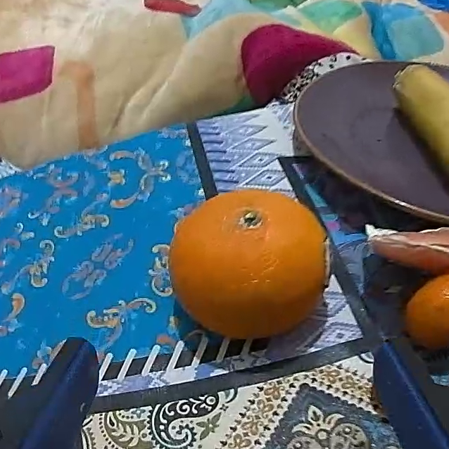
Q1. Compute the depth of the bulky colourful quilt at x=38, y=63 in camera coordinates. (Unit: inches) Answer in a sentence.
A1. The camera is separated from the bulky colourful quilt at x=38, y=63 by 17.7 in.

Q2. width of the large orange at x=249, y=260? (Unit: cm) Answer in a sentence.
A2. The real-world width of the large orange at x=249, y=260 is close to 5.9 cm.

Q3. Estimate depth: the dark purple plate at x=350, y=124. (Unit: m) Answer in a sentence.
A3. Measured from the camera, the dark purple plate at x=350, y=124 is 0.269 m away.

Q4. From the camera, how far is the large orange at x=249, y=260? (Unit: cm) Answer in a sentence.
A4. In this image, the depth of the large orange at x=249, y=260 is roughly 15.0 cm.

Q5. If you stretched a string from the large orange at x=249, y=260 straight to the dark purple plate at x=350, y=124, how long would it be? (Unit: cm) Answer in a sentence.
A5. Between the large orange at x=249, y=260 and the dark purple plate at x=350, y=124, the distance is 15.9 cm.

